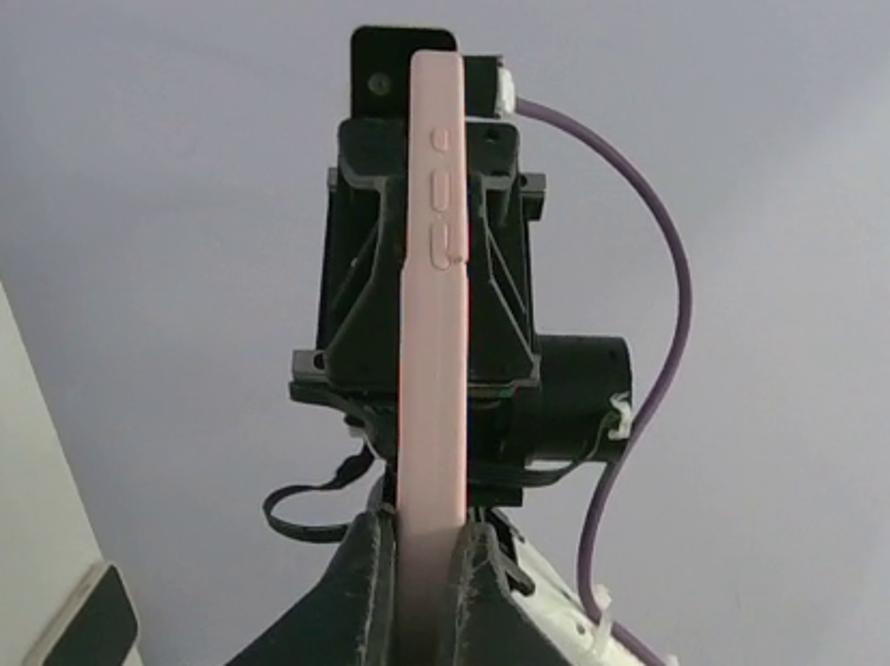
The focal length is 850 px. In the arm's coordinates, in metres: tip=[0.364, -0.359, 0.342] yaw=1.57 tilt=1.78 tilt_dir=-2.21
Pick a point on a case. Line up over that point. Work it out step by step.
Case: at (431, 301)
Going straight down, the gripper lands: left of the picture
Error right in the picture ≈ -0.038 m (measured parallel to the ground, though from here the point appears right of the landing spot)
Error up in the picture ≈ -0.011 m
Picture right, in the arm's axes = (cos(yaw), sin(yaw)) = (cos(1.57), sin(1.57)) = (0.001, 1.000)
Picture up, in the arm's axes = (-sin(yaw), cos(yaw)) = (-1.000, 0.001)
Move = error right × picture right + error up × picture up = -0.038 × (0.001, 1.000) + (-0.011) × (-1.000, 0.001) = (0.011, -0.038) m
New position = tip + move = (0.364, -0.359) + (0.011, -0.038) = (0.375, -0.397) m
Distance to move = √(0.011² + (-0.038)²) = 0.040 m
Lined up already (within 0.02 m)? 0.040 ≥ 0.02, so no
